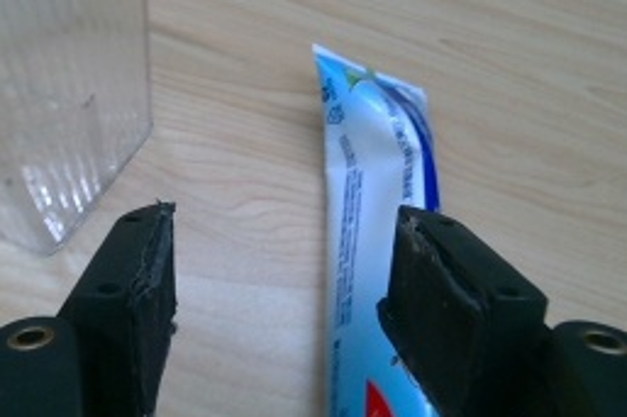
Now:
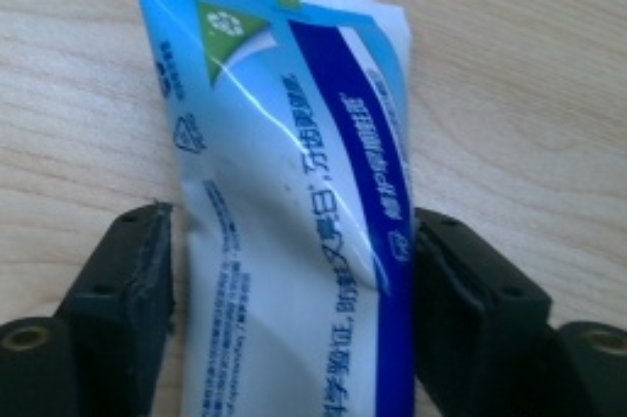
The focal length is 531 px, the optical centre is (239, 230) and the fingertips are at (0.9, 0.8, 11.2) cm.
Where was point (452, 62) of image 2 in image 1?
[449, 118]
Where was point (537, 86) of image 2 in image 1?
[492, 130]
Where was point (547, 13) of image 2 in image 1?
[494, 101]
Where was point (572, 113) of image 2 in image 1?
[510, 141]
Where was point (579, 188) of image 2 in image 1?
[517, 173]
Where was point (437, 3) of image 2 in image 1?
[440, 93]
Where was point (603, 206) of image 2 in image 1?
[530, 181]
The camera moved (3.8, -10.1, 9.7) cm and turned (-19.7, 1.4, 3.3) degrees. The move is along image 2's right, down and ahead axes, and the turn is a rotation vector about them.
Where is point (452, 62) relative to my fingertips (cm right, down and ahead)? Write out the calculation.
Match in image 1: (449, 118)
Lens distortion: small
With the camera's turn undone = (449, 118) rotated by (19.7, -1.4, -3.3) degrees = (451, -109)
Shift in y = -109 - 62 = -171 px
Pixels from centre = -109 - 230 = -339 px
Depth = (focal length * move down - pixels from centre * move ahead) / shift = (531 * (-10.1) - (-339) * 9.7) / (-171) = (-5363.1 - (-3288.3)) / (-171) = -2074.8 / (-171) = 12.1 cm
Right of the camera = (x - centre x) * depth / focal length = (452 - 239) * 12.1 / 531 = 4.9 cm
Down from the camera = (y - centre y) * depth / focal length = (62 - 230) * 12.1 / 531 = -3.8 cm
Offset = (right, down, depth) - fingertips = (4.9, -3.8, 12.1) - (0.9, 0.8, 11.2) = (4.0, -4.6, 0.9) cm
If I closed now, would that point be between the fingertips? no
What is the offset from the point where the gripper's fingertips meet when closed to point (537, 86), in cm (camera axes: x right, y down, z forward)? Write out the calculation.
Match in image 1: (492, 130)
Lens distortion: small
With the camera's turn undone = (492, 130) rotated by (19.7, -1.4, -3.3) degrees = (498, -95)
Shift in y = -95 - 86 = -181 px
Pixels from centre = -95 - 230 = -325 px
Depth = (focal length * move down - pixels from centre * move ahead) / shift = (531 * (-10.1) - (-325) * 9.7) / (-181) = (-5363.1 - (-3152.5)) / (-181) = -2210.6 / (-181) = 12.2 cm
Right of the camera = (x - centre x) * depth / focal length = (537 - 239) * 12.2 / 531 = 6.8 cm
Down from the camera = (y - centre y) * depth / focal length = (86 - 230) * 12.2 / 531 = -3.3 cm
Offset = (right, down, depth) - fingertips = (6.8, -3.3, 12.2) - (0.9, 0.8, 11.2) = (5.9, -4.1, 1.0) cm
If I closed now, would that point be between the fingertips? no
